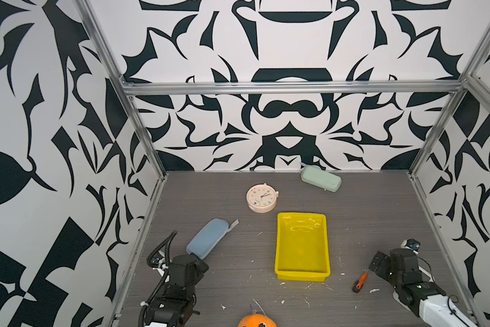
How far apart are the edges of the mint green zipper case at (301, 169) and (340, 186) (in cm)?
19.6
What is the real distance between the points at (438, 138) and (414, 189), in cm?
23.6
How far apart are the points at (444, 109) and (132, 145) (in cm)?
122.2
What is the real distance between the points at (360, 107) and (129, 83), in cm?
85.1
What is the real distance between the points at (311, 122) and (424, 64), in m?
0.43
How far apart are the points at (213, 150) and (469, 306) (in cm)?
113.5
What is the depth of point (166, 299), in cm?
58.6
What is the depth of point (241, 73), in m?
0.93
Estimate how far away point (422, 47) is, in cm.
86.7
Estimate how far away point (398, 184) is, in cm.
121.8
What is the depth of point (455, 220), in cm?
100.8
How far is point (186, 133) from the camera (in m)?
1.12
